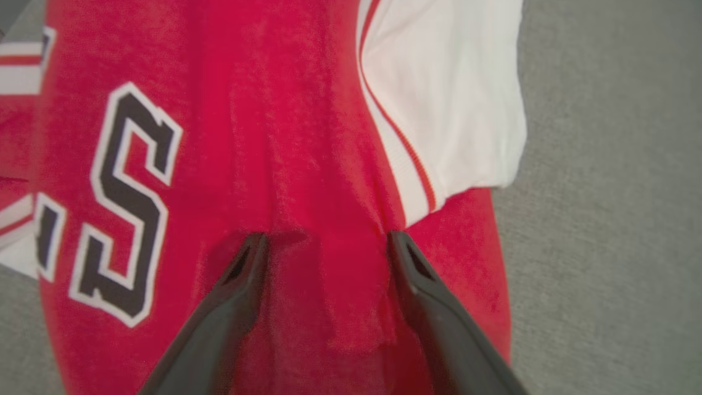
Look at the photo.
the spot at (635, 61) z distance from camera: 18 cm
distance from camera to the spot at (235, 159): 11 cm
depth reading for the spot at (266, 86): 11 cm
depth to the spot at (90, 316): 9 cm
